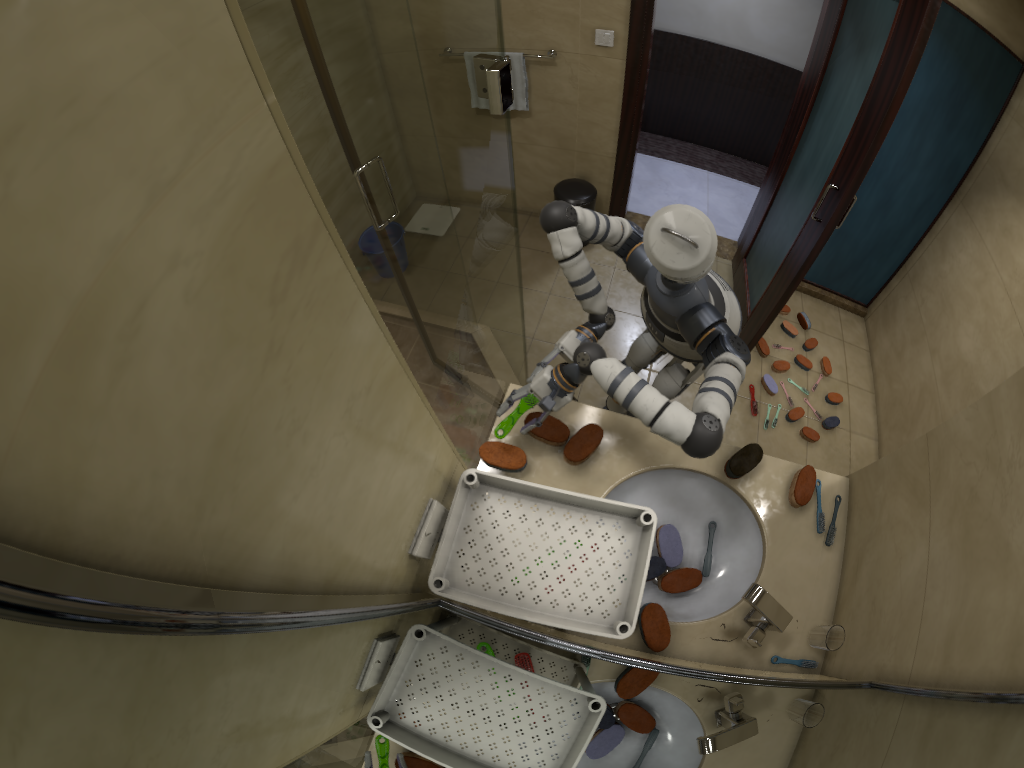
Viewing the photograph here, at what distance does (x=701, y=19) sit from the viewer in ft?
6.568

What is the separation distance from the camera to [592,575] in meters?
0.589

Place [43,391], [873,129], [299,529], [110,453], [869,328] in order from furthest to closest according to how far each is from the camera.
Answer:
1. [869,328]
2. [873,129]
3. [299,529]
4. [110,453]
5. [43,391]

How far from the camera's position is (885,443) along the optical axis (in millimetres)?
1629

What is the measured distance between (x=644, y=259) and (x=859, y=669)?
1182 mm

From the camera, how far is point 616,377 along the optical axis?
766mm

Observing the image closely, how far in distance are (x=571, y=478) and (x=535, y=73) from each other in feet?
6.428

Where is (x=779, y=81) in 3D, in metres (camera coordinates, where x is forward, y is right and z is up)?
(2.140, 2.090, 2.364)

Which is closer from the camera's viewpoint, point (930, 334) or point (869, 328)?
point (930, 334)

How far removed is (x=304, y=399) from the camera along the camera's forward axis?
0.874 feet

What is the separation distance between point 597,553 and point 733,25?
3551mm

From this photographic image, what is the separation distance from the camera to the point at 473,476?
0.648 meters

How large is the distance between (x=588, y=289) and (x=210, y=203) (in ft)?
2.878

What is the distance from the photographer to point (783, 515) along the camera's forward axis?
894 mm

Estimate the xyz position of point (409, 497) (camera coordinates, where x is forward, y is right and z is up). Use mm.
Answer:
(509, -132, -146)

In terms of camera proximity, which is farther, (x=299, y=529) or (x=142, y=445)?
(x=299, y=529)

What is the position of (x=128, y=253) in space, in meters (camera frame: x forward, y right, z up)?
(0.114, -0.160, 0.055)

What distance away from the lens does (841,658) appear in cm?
63.0

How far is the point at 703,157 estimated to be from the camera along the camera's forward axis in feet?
9.501

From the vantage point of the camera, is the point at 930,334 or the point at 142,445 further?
the point at 930,334

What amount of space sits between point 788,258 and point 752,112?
2.152m

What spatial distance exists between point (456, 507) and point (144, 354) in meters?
0.534

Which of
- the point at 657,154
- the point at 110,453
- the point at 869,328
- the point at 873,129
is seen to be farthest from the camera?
the point at 657,154
